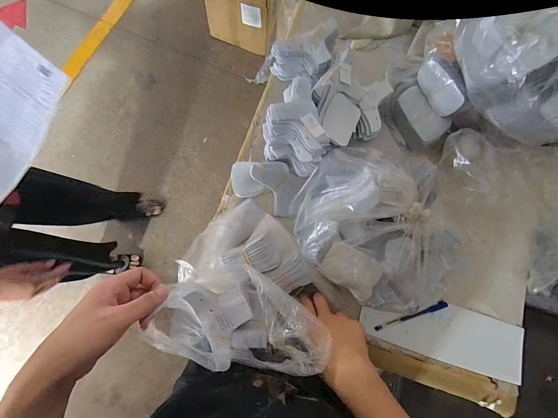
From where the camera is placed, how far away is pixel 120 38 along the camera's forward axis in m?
1.677

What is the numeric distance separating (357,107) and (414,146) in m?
0.160

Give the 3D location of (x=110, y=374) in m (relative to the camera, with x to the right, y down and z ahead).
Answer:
(-0.767, 0.754, 1.297)

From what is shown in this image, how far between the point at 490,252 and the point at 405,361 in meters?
0.260

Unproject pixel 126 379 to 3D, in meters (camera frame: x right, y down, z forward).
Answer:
(-0.687, 0.769, 1.286)

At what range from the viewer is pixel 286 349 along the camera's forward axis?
392 mm

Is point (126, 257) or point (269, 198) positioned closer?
point (269, 198)

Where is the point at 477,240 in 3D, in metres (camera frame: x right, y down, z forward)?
(0.368, 0.059, 0.529)

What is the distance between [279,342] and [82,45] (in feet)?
6.641

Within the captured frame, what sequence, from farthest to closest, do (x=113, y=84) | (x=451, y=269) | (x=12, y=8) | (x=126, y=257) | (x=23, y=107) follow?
1. (x=12, y=8)
2. (x=113, y=84)
3. (x=126, y=257)
4. (x=451, y=269)
5. (x=23, y=107)

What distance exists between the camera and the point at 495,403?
1.622 ft

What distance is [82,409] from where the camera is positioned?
4.090ft

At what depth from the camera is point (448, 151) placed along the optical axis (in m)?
0.547

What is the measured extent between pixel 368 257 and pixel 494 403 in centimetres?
35.6

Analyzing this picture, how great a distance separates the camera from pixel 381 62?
661mm

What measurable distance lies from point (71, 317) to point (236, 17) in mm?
1643

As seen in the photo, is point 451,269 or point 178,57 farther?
point 178,57

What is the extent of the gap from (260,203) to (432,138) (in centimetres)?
37.3

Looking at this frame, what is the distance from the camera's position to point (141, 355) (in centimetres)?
131.7

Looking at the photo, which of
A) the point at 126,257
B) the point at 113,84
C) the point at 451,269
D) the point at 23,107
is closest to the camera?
the point at 23,107

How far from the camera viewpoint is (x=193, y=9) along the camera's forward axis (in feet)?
5.497

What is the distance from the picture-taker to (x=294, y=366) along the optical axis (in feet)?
1.194

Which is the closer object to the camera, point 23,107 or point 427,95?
point 23,107
